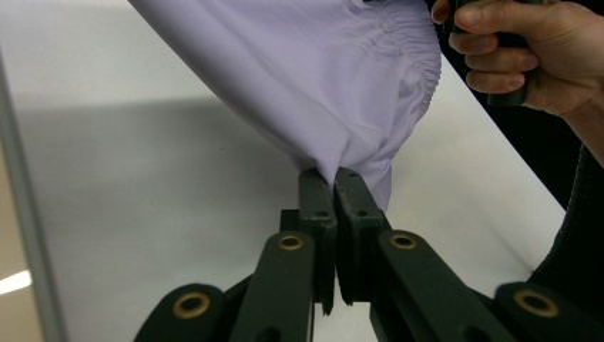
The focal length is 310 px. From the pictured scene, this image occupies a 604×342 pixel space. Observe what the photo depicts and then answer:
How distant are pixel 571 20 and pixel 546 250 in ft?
1.16

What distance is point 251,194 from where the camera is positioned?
0.26 m

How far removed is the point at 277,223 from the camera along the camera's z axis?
0.25 meters

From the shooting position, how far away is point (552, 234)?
1.496ft

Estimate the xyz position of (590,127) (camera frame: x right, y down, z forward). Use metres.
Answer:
(0.229, -0.034, 0.241)

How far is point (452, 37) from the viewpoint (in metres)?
0.24

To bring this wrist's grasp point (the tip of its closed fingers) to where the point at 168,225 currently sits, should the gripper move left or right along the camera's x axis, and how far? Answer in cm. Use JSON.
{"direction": "left", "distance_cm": 10.2}

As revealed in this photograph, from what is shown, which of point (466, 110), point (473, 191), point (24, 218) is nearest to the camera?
point (24, 218)

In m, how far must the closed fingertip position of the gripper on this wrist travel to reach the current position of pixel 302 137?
0.02

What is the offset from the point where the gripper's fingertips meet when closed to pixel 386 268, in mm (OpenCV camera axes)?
(8, 15, -46)

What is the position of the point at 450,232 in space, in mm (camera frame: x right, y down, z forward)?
(171, 72, 350)

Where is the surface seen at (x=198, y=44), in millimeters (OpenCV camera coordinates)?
(-36, -44, 109)

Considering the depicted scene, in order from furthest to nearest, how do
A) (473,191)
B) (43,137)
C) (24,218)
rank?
(473,191), (43,137), (24,218)

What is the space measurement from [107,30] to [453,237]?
405mm

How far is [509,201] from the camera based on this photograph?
444 millimetres

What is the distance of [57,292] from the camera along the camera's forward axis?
17.0cm

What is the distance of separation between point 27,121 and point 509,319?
272mm

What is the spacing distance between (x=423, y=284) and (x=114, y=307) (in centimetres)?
18.8

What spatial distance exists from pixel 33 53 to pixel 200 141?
13.5 cm

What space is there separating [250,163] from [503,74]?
0.21m

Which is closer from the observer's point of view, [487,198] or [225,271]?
[225,271]

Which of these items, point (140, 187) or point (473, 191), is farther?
point (473, 191)

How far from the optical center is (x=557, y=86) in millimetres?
230

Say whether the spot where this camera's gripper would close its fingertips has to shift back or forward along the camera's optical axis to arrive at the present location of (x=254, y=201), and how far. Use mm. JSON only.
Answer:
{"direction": "forward", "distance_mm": 141}

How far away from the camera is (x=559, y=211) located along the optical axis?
501 millimetres

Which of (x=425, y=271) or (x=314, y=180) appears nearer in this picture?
(x=425, y=271)

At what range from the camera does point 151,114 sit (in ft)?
0.81
